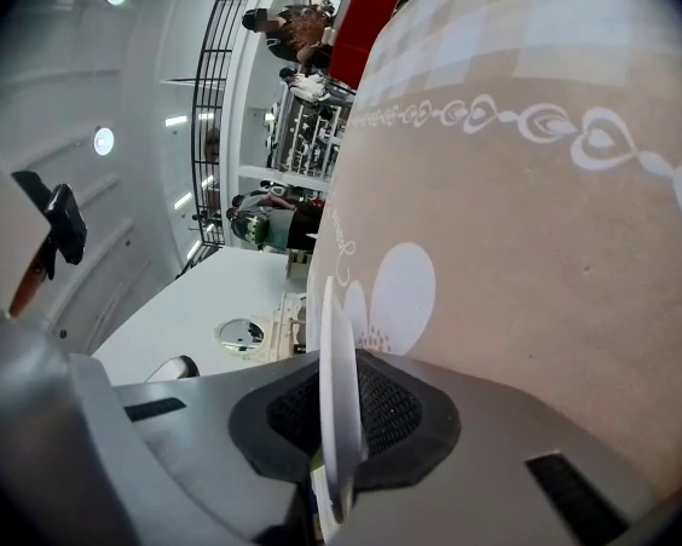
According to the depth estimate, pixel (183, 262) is 4.45 meters from the camera.
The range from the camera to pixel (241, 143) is 2.67 meters.
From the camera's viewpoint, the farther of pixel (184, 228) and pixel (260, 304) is pixel (184, 228).
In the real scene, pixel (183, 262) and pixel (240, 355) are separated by 4.55 meters, point to point.
